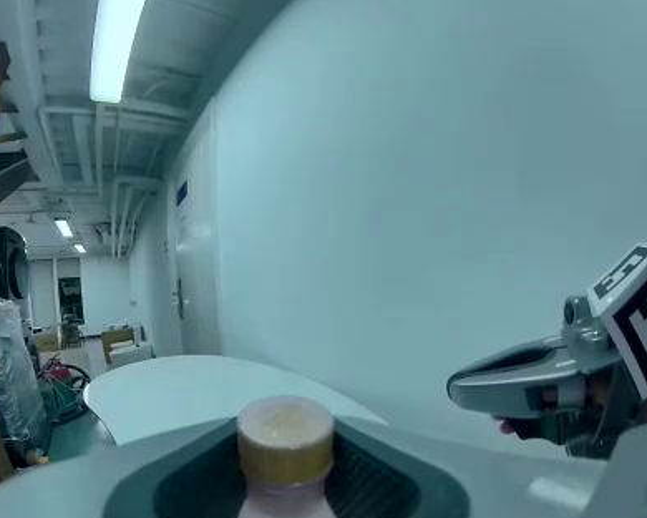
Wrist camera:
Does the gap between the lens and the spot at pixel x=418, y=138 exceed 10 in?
yes

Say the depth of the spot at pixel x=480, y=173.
~42.5 cm

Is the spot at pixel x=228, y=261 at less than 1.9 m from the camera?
yes

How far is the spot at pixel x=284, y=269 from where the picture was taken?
~79.8 cm

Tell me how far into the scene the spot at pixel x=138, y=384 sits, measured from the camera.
~59.2 cm

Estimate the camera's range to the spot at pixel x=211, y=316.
~121.5 cm

